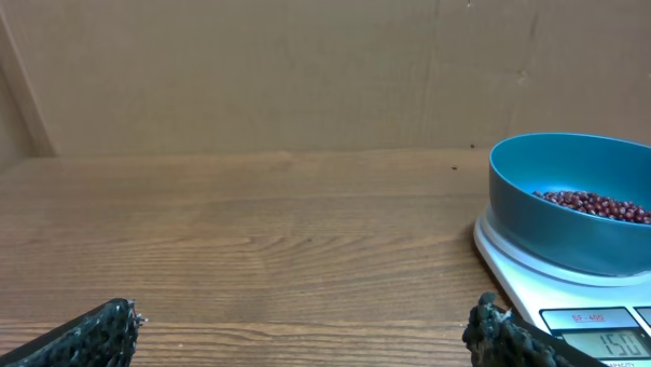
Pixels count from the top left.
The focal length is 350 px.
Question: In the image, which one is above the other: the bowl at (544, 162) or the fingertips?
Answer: the bowl at (544, 162)

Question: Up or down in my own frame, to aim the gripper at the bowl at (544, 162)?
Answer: down

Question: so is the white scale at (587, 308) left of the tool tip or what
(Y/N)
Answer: N

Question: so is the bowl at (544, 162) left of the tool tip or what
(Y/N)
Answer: N

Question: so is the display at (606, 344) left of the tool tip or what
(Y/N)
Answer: N

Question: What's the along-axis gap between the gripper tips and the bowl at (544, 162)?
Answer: ~27.9 cm

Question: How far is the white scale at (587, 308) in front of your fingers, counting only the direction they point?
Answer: ~13.4 cm

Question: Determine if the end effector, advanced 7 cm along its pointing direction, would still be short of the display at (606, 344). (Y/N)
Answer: Y

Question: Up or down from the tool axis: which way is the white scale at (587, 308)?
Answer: down

